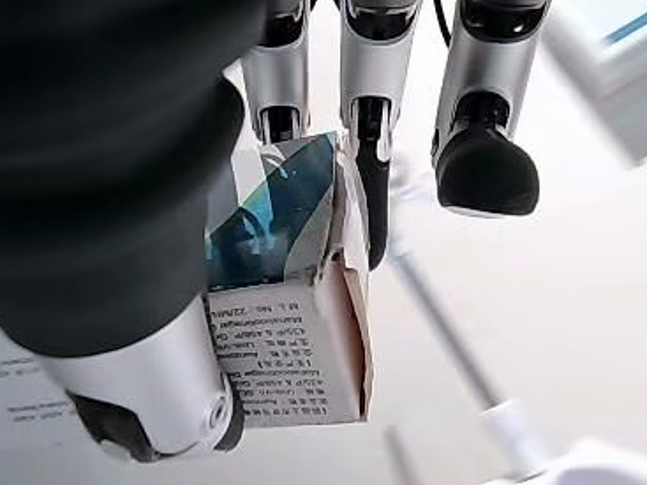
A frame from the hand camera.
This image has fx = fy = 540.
**quick q: the spot at (104, 224) farther from cam than the white medicine box located at (293, 346)?
(A) Yes
(B) No**
(B)

**What's the depth of the spot at (57, 193) in this frame?
(A) 0.4 in
(B) 0.8 in
(C) 0.2 in
(D) 1.7 in**
(D)

**Camera distance of the spot at (260, 307)?
(A) 0.8 in
(B) 3.0 in
(C) 1.6 in**
(B)

**Less than 7 in from the camera: is that where the spot at (305, 212) is?
(A) No
(B) Yes**
(B)

**How far from the camera would you say the spot at (265, 260) is?
(A) 3.1 in
(B) 2.1 in**
(A)

**whether the spot at (307, 270) is farther from the viewer than the spot at (81, 32)
(A) No
(B) Yes**
(B)

**In three-dimensional space, how far apart are the white medicine box located at (293, 346) and the spot at (305, 212)?**
0.8 in

